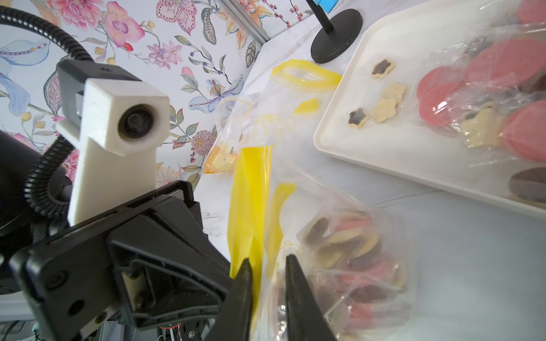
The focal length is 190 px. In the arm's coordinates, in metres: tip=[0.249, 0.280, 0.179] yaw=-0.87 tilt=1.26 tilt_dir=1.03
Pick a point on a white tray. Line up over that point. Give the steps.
White tray: pixel (354, 147)
Where the gripper would land: (387, 298)
Error right in the image ≈ 0.019 m (as if seen from straight overhead; perspective puts the point's pixel left of the landing spot)
Error up in the image ≈ 0.165 m
Image right, in the arm's axes = (cos(yaw), sin(yaw)) = (cos(-0.87), sin(-0.87)) = (0.645, -0.764)
Image up, in the arm's axes = (-sin(yaw), cos(yaw)) = (0.764, 0.645)
Move = error right × image right + error up × image up = 0.019 × (0.645, -0.764) + 0.165 × (0.764, 0.645) = (0.138, 0.092) m
Goal = tip + move = (0.249, 0.280) + (0.138, 0.092) = (0.387, 0.372) m
Length of the move = √(0.138² + 0.092²) = 0.166 m
Lined up to begin with (within 0.02 m)? 0.166 ≥ 0.02, so no
